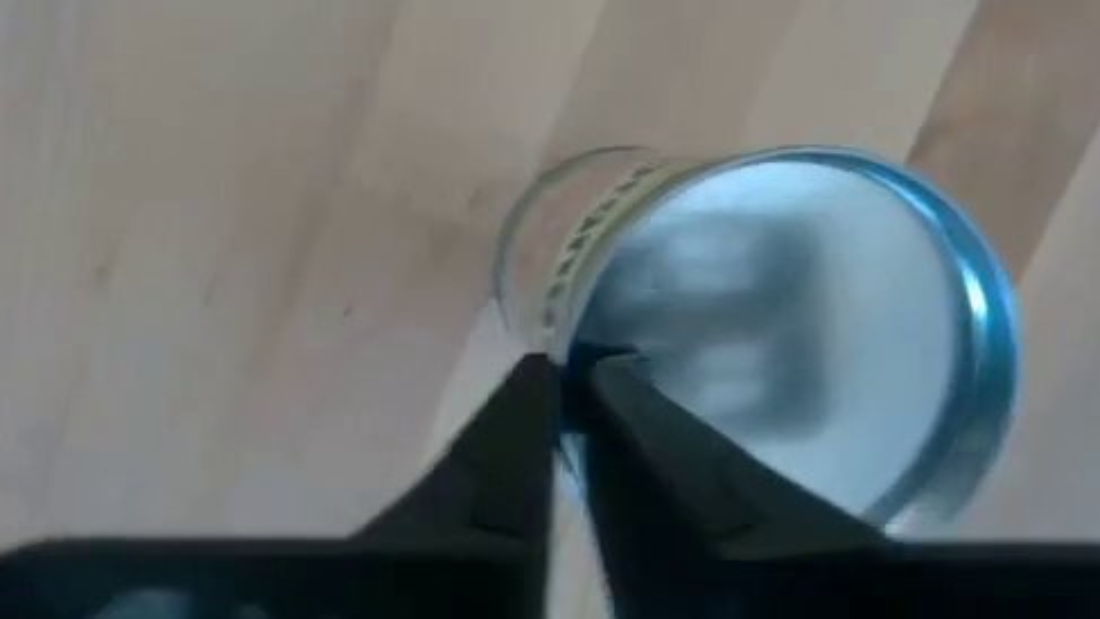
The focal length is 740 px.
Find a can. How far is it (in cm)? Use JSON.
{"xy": [787, 269], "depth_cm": 13.3}
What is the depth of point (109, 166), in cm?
17.5
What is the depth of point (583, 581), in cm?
20.7
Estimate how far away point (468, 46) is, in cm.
17.6
